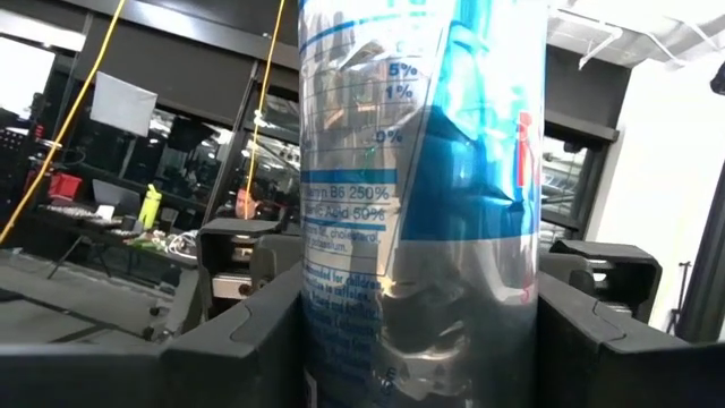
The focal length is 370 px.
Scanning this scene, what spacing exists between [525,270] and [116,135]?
3.92 m

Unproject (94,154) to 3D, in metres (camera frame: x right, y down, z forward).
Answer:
(-2.389, -0.471, 3.197)

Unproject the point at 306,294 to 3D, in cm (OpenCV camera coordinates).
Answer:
(-1.3, 1.9, 8.3)

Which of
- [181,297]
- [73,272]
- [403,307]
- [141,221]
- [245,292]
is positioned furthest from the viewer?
[73,272]

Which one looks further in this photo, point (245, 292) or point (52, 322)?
point (52, 322)

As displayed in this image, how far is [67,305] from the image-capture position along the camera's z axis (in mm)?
2588

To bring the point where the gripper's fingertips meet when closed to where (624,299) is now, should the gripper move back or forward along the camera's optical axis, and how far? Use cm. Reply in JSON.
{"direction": "forward", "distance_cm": 3.6}

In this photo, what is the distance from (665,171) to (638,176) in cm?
18.9

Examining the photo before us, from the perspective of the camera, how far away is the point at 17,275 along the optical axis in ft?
9.23

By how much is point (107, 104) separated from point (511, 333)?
148.51 inches

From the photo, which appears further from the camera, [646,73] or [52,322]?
[646,73]

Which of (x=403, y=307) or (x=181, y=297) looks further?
(x=181, y=297)

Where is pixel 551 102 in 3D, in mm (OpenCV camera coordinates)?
(1575, -898, 3098)

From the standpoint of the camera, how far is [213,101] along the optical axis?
10.810ft

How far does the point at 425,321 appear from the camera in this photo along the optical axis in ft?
0.23

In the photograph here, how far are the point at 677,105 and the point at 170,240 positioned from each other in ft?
12.66

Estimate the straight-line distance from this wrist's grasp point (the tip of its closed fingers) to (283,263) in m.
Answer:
0.05

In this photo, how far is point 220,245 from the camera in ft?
0.51

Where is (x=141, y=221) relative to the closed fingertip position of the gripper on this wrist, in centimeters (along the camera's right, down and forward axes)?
(-126.2, 5.5, 191.8)

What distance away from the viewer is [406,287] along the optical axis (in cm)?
6.9

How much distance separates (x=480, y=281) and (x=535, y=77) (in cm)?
4.3

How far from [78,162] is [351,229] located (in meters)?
3.98

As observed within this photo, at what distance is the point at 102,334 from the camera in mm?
2358

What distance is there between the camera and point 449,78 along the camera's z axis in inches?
2.62

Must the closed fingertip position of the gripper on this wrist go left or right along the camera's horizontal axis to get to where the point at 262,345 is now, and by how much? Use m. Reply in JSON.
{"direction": "left", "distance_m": 0.029}

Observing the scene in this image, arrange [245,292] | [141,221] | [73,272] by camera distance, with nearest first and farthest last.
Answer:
[245,292], [141,221], [73,272]

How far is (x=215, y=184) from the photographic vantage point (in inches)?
130.03
